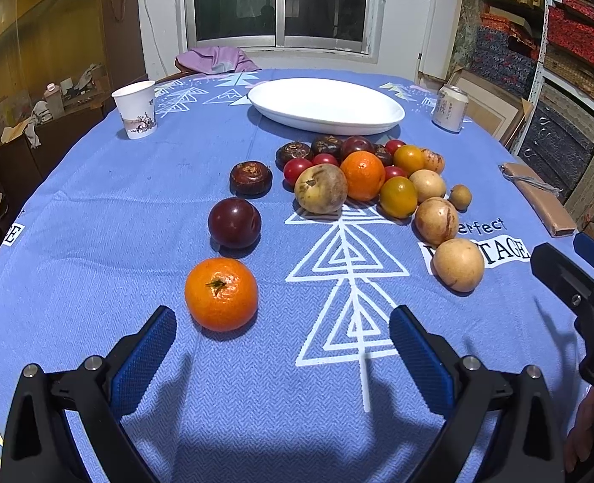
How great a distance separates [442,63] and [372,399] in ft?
6.101

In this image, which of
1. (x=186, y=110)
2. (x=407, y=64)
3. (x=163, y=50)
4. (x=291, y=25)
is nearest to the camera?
(x=186, y=110)

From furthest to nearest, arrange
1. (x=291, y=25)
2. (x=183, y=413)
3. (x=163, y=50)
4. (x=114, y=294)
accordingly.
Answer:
(x=291, y=25) → (x=163, y=50) → (x=114, y=294) → (x=183, y=413)

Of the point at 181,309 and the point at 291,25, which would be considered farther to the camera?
the point at 291,25

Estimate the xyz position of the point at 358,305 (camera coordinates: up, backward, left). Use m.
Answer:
(-0.043, -0.167, -0.042)

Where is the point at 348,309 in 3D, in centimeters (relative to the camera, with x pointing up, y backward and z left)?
(-4.5, -16.6, -3.4)

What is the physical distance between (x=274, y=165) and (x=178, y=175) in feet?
0.362

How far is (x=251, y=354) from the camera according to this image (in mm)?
144

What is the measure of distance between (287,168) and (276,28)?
147.8 cm

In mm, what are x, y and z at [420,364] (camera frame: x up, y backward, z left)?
(-44, -79, -45)

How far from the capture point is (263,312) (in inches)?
6.44

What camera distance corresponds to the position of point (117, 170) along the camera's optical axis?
0.268 metres

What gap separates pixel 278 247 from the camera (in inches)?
8.03

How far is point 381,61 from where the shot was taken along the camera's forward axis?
1.249 m

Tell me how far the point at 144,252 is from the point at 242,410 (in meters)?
0.145

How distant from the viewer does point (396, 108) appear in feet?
1.260

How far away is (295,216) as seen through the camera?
229mm

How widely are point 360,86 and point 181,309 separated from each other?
500mm

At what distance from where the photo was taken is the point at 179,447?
0.325 ft

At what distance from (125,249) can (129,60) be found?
1376 mm

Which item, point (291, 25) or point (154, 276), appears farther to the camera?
point (291, 25)

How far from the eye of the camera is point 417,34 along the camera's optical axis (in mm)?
1074

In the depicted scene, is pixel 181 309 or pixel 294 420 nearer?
pixel 294 420
